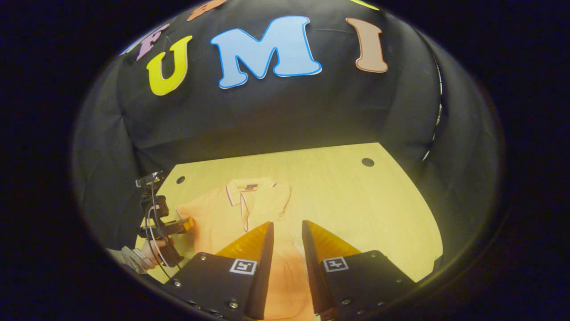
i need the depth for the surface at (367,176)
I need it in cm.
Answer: Roughly 44.8cm from the viewpoint.
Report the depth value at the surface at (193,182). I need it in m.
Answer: That's 0.509m.
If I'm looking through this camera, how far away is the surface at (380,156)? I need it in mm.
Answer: The depth is 519mm.
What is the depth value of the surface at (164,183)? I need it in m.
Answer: Depth: 0.509m.
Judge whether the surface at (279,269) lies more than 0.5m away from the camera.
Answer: No.
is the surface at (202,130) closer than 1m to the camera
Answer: Yes.
